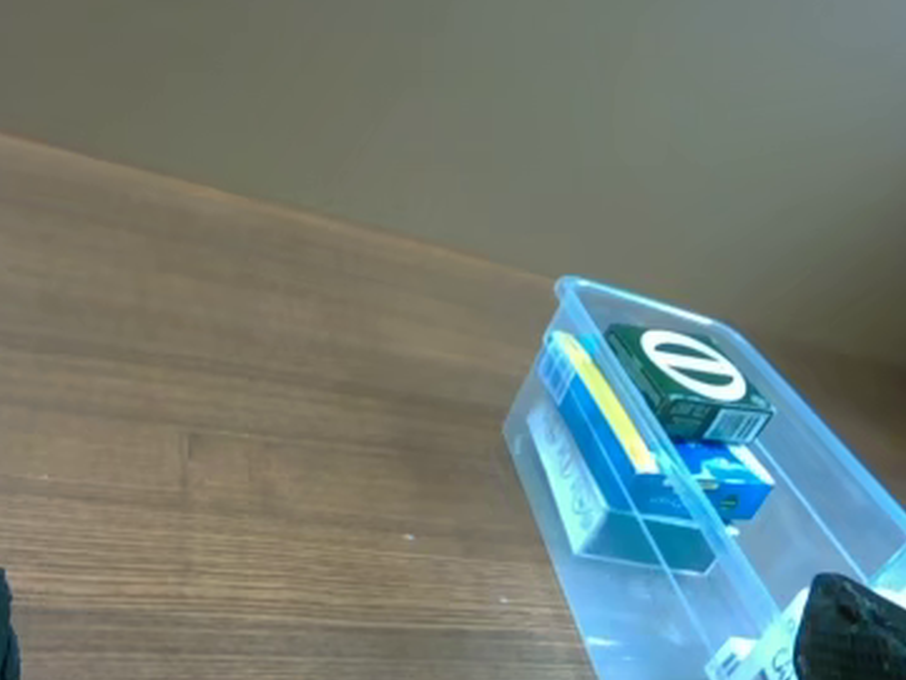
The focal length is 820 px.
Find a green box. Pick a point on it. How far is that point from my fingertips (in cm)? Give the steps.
Where the fingertips would meet: pixel (404, 614), depth ≈ 9.5 cm
Green box: pixel (706, 402), depth ≈ 38.2 cm
Ahead = object depth - fingertip depth = 38.2 - 9.5 = 28.7 cm
Right of the fingertips ≈ 13.9 cm
Down from the fingertips ≈ 0.2 cm
Distance = sqrt(ahead^2 + right^2 + down^2) = sqrt(28.7^2 + 13.9^2 + 0.2^2) = 31.9 cm
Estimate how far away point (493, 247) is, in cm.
69.2
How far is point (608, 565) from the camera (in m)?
0.352
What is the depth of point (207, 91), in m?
0.561
